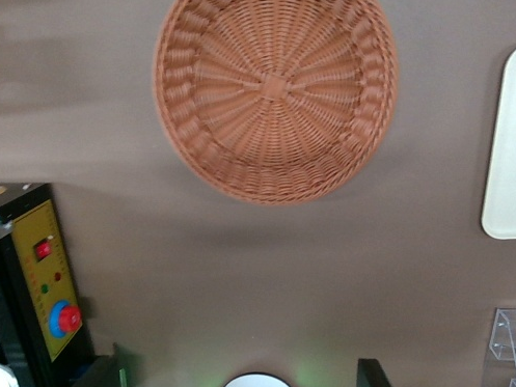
**Question:** which direction should the robot hand go, and how much, to face the basket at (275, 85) straight on
A) right: 1.9 cm, then up: 18.4 cm B) right: 1.9 cm, then down: 18.4 cm
**Answer:** A) right: 1.9 cm, then up: 18.4 cm

**Question:** What's the depth of the basket in this frame?
A) 26.5 cm B) 51.7 cm C) 13.6 cm
**Answer:** B) 51.7 cm

